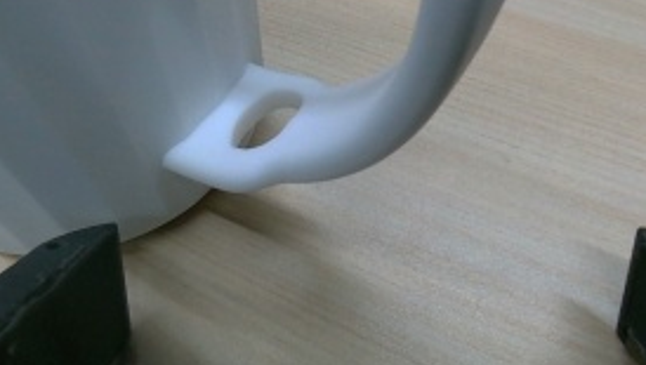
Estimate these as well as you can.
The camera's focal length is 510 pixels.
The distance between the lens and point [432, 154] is 12.0cm.
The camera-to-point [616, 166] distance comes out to 11.8cm.
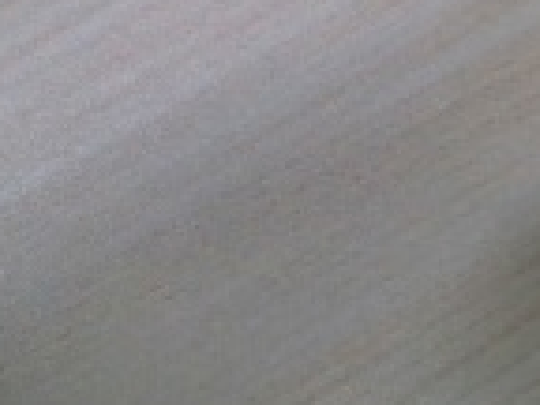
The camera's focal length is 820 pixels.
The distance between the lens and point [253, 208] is 10.7cm.
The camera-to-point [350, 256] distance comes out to 10.6cm.
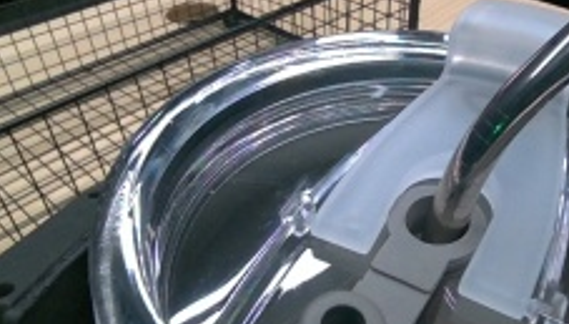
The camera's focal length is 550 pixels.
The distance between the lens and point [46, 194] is 34.1cm.
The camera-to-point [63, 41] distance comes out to 50.5cm.
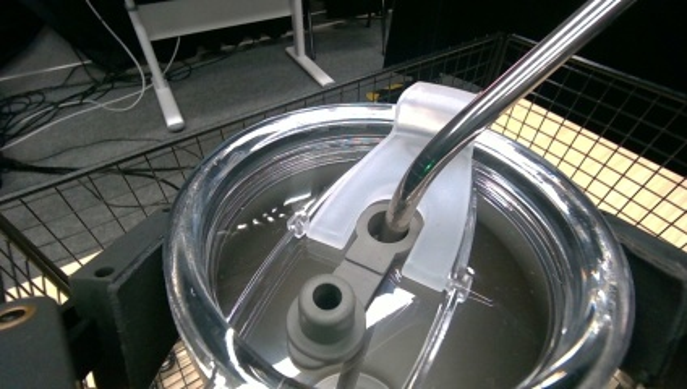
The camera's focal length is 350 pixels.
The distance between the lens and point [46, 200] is 121.7cm.
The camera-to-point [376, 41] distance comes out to 217.6cm.
